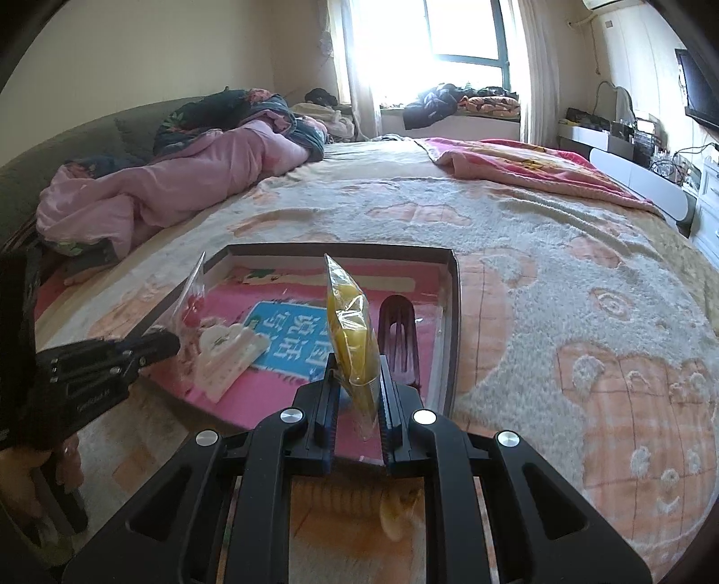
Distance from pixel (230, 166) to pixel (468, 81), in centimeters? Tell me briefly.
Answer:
I get 294.6cm.
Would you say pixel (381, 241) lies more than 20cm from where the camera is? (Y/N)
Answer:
Y.
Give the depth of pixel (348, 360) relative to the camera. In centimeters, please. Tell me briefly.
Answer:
Maybe 9.9cm.
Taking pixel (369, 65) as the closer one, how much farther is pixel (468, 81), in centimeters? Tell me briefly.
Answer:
Depth difference is 31.3cm.
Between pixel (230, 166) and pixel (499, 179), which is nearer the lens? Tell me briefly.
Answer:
Pixel (499, 179) is closer to the camera.
